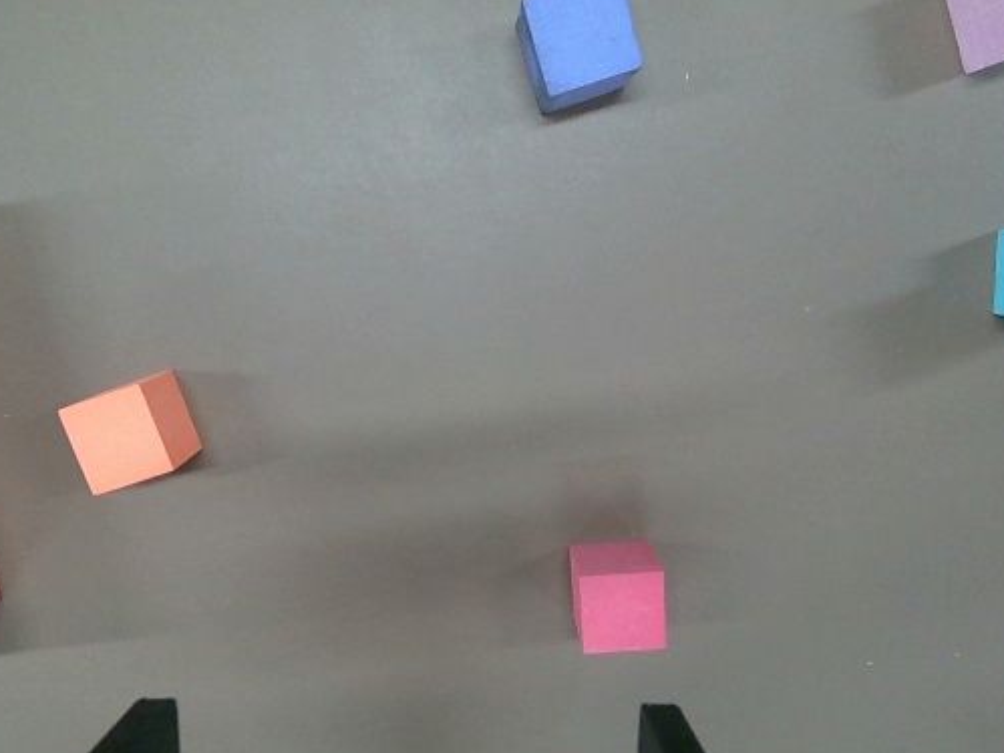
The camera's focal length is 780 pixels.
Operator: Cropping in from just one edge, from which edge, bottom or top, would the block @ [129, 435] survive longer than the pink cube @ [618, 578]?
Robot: Bottom.
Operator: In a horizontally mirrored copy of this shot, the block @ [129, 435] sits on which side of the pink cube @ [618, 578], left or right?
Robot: Right.
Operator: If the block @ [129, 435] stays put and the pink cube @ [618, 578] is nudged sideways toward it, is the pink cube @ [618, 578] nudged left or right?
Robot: Left.
